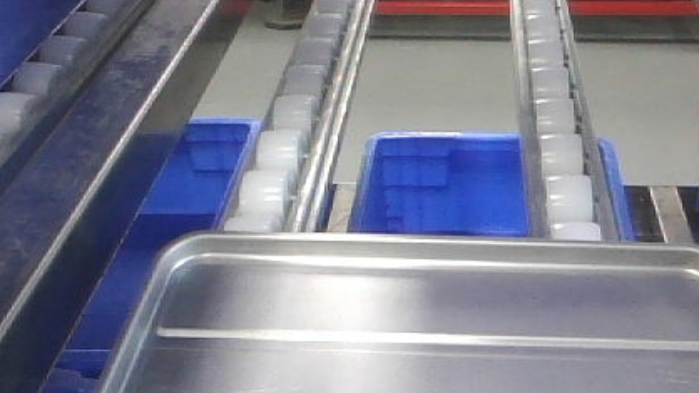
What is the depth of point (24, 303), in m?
0.31
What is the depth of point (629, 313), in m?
0.33
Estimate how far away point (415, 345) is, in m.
0.32
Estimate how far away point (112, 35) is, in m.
0.59
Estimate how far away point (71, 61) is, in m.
0.54
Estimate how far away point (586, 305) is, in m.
0.33
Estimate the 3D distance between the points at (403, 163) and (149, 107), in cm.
69.0
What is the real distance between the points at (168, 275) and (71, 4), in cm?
29.4
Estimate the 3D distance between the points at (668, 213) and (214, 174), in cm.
65.5
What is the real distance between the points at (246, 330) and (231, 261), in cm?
3.9
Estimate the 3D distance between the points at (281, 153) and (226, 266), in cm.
9.9
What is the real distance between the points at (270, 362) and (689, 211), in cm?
101.7
